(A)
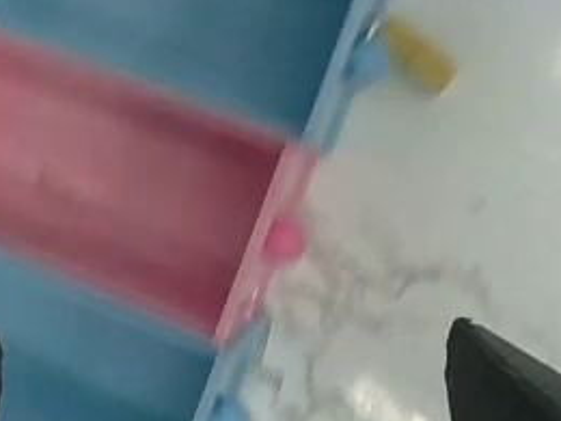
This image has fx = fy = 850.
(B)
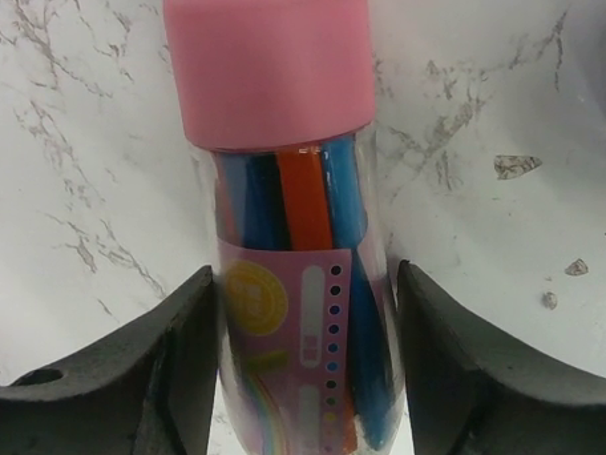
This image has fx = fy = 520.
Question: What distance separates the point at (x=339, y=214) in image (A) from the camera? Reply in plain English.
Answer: Depth: 35.9 centimeters.

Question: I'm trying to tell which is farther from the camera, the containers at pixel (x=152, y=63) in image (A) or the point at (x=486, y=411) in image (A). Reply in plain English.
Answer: The containers at pixel (x=152, y=63) in image (A) is more distant.

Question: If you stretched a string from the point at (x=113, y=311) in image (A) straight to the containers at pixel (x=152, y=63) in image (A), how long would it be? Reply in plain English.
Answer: About 11.0 centimeters.

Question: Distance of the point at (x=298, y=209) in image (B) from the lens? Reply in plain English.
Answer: Somewhere near 10.8 centimeters.

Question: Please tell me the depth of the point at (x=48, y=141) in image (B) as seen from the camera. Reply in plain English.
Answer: Roughly 16.7 centimeters.

